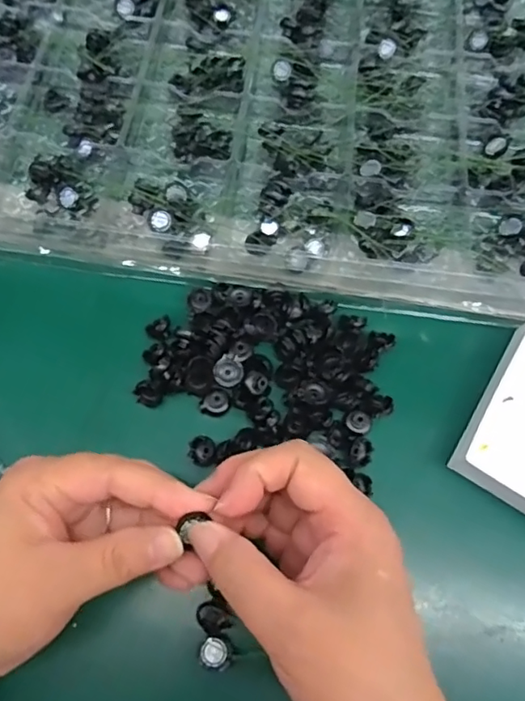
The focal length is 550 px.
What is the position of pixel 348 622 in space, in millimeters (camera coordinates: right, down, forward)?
(29, 93, 190)

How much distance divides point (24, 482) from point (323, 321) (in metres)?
0.184

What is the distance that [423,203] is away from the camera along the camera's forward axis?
34.4 cm

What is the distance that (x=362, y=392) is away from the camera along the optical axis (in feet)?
1.019

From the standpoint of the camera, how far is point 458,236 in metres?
0.340

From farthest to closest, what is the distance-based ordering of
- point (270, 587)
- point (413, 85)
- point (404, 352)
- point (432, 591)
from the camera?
point (413, 85) > point (404, 352) > point (432, 591) > point (270, 587)

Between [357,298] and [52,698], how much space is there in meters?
0.271

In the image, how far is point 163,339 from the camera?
0.316 metres

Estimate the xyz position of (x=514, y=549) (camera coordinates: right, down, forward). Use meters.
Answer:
(0.131, 0.104, 0.293)

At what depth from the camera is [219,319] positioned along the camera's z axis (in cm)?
31.8

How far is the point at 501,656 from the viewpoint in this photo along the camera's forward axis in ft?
0.907

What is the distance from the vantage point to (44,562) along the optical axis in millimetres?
194

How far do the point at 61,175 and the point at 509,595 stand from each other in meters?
0.342

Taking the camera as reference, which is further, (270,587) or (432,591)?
(432,591)

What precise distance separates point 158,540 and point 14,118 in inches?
11.49

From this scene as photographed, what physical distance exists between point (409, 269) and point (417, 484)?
127 millimetres

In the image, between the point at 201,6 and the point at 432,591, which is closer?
the point at 432,591

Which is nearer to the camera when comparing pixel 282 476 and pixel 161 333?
pixel 282 476

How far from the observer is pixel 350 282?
1.121 ft

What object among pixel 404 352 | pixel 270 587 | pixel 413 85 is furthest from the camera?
pixel 413 85

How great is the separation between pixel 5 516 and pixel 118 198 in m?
0.201

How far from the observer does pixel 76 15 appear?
39.1 cm

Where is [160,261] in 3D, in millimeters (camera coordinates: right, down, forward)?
(-63, -54, 336)
